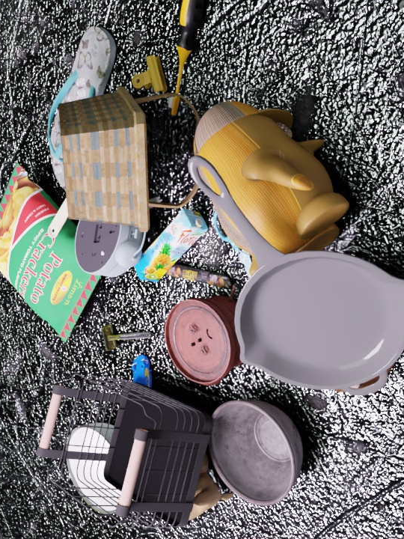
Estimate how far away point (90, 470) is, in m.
1.139
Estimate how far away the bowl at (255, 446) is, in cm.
93.5
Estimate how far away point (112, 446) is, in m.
0.908
